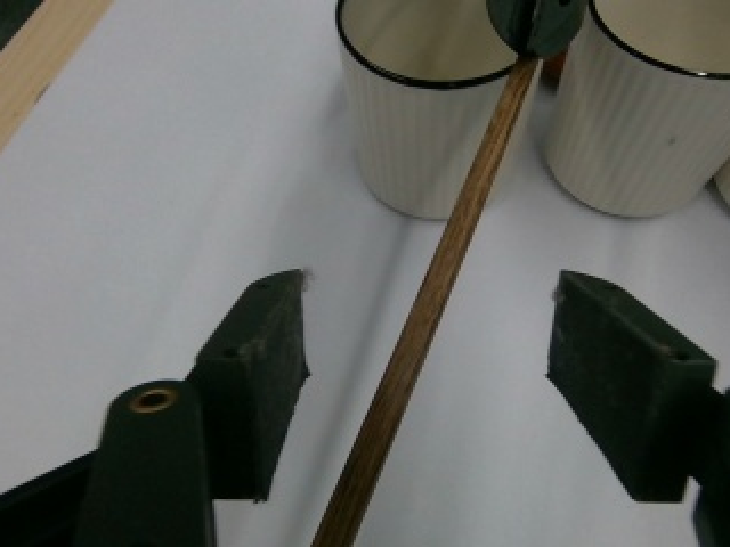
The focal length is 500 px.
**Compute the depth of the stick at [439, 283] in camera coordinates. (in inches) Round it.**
4

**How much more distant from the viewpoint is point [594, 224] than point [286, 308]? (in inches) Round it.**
7

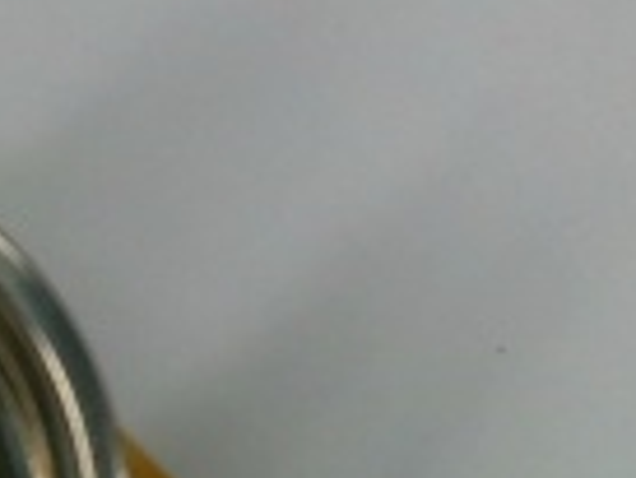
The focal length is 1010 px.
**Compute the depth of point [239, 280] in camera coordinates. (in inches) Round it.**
9

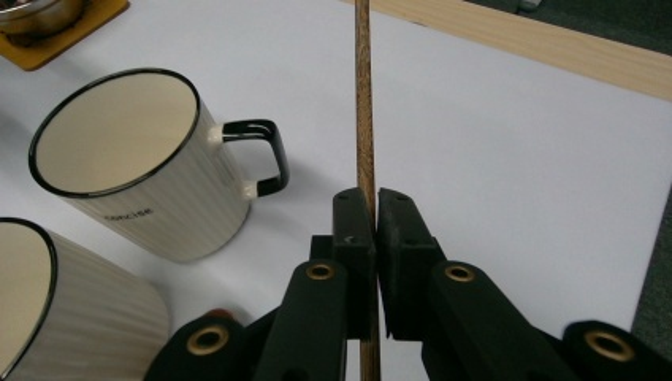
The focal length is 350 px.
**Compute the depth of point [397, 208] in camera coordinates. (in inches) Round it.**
4

